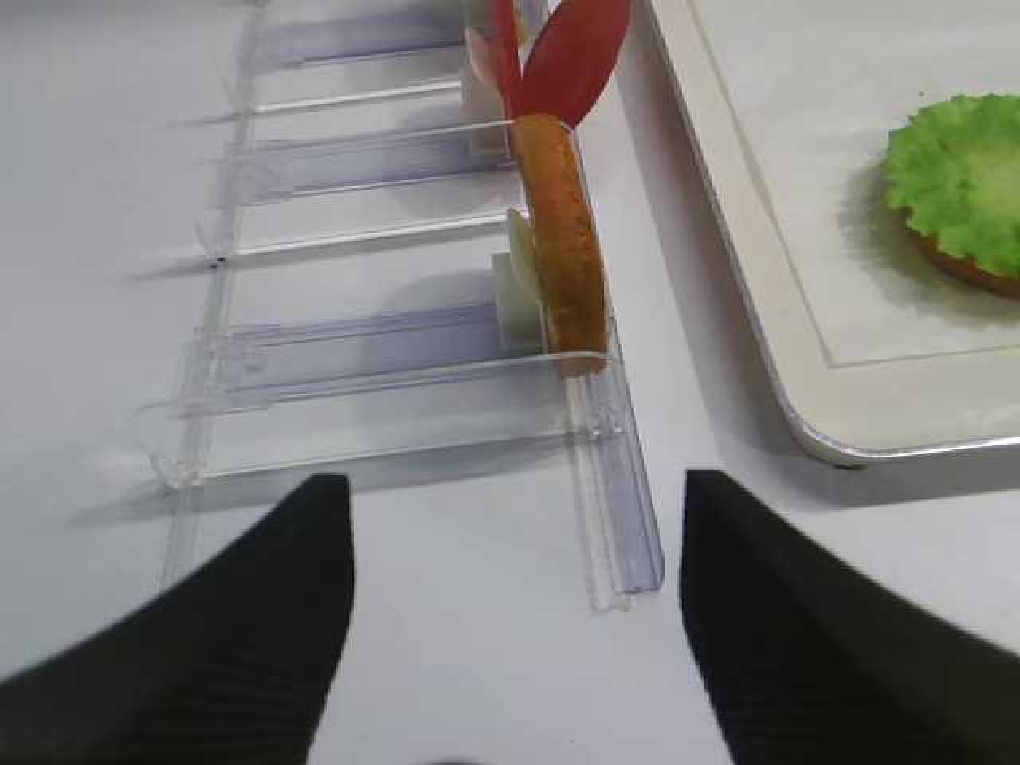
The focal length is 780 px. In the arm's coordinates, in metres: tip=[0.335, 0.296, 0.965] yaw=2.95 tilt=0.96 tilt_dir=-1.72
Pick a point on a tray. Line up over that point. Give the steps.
Tray: pixel (936, 405)
Going straight down, the gripper lands at: (542, 705)
Offset right in the image ≈ 0.157 m
Offset up in the image ≈ 0.105 m
Image right, in the arm's axes = (cos(yaw), sin(yaw)) = (cos(2.95), sin(2.95)) = (-0.982, 0.190)
Image up, in the arm's axes = (-sin(yaw), cos(yaw)) = (-0.190, -0.982)
Move = offset right * image right + offset up * image up = 0.157 * (-0.982, 0.190) + 0.105 * (-0.190, -0.982) = (-0.174, -0.073) m
New position = tip + move = (0.335, 0.296) + (-0.174, -0.073) = (0.161, 0.223) m
Distance to move = sqrt((-0.174)^2 + (-0.073)^2) = 0.189 m
Lined up before moving (within 0.02 m)? 0.189 >= 0.02, so no
